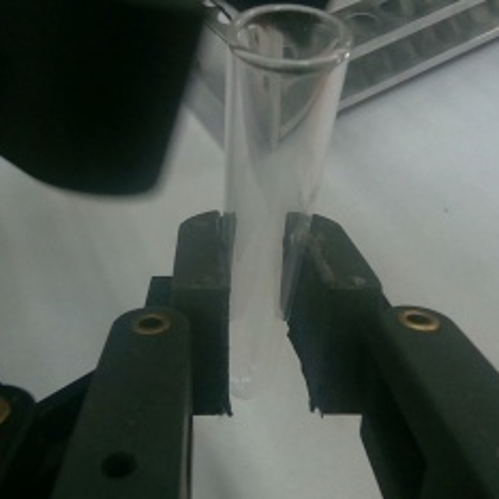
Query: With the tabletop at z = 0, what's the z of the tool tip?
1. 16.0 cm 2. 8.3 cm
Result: 2.
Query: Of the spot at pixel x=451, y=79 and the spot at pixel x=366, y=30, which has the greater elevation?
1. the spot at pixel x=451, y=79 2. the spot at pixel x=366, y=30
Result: 2.
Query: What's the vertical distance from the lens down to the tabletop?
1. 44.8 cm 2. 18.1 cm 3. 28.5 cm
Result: 2.
